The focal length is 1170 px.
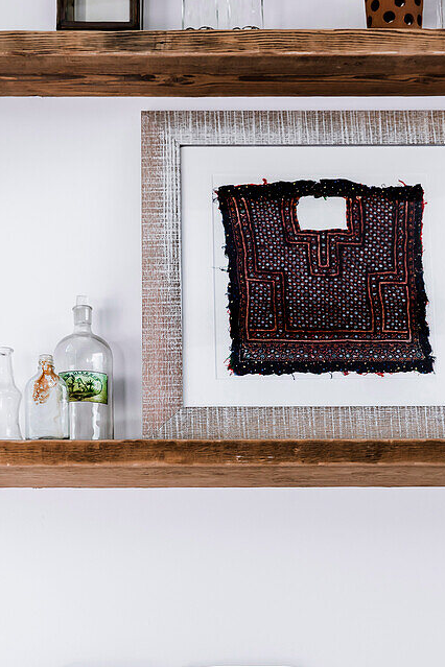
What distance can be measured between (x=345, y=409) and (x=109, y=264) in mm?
462

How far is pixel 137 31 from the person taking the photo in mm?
1861

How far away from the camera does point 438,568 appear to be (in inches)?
73.9

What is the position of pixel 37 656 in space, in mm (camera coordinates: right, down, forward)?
(-292, 508, 1824)

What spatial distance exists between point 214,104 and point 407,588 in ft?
2.87

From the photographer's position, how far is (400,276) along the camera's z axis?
1.92 m

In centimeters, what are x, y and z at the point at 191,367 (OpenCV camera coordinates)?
(-5, 6, 186)

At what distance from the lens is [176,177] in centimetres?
193

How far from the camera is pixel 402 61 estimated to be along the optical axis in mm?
1890

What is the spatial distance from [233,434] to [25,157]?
0.60m

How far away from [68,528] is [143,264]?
0.44m

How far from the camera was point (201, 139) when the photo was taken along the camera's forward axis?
77.0 inches

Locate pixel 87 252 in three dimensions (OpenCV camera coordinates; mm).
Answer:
(-226, -136, 1957)

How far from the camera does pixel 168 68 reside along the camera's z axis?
190 cm

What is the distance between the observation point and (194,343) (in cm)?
187

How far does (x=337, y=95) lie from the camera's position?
2016 millimetres

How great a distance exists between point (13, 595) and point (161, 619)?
239 millimetres

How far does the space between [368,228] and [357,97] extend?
253 millimetres
